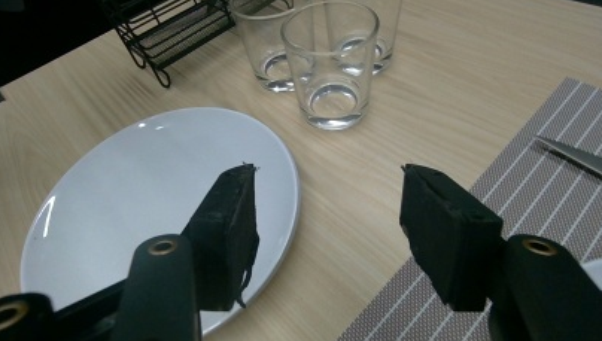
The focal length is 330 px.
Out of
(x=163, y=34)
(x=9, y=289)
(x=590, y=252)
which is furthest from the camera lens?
(x=163, y=34)

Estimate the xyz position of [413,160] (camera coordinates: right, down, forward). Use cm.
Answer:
(9.1, -0.9, 26.2)

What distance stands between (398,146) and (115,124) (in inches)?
11.20

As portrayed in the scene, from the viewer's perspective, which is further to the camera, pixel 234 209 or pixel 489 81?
pixel 489 81

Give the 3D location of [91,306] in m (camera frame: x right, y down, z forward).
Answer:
(-0.039, 0.025, 0.061)

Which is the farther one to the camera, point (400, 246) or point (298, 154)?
point (298, 154)

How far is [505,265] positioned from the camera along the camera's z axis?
67 millimetres

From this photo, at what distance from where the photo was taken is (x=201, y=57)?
1.268 feet

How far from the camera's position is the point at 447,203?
0.076m

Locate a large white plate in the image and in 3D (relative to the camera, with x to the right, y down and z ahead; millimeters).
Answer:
(134,189), at (-140, 16, 273)

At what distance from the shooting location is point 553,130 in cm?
26.2

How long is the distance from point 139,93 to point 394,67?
11.04 inches

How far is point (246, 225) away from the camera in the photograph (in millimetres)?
85

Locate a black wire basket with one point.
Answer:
[179, 17]

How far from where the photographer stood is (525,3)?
36.9cm

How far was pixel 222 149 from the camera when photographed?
282 mm

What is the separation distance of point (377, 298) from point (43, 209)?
25.6cm

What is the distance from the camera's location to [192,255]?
0.071m

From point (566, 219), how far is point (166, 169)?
0.306 meters
